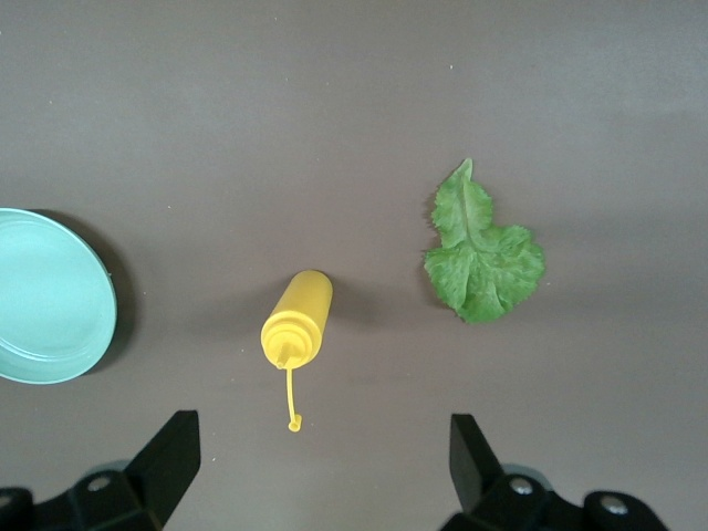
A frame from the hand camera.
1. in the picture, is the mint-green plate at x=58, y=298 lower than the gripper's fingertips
no
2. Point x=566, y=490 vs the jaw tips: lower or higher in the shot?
lower
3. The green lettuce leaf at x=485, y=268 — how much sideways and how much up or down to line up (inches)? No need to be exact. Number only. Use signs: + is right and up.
(+6, +1)
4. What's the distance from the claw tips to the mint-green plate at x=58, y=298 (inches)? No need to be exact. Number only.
18
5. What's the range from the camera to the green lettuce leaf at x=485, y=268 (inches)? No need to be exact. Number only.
18
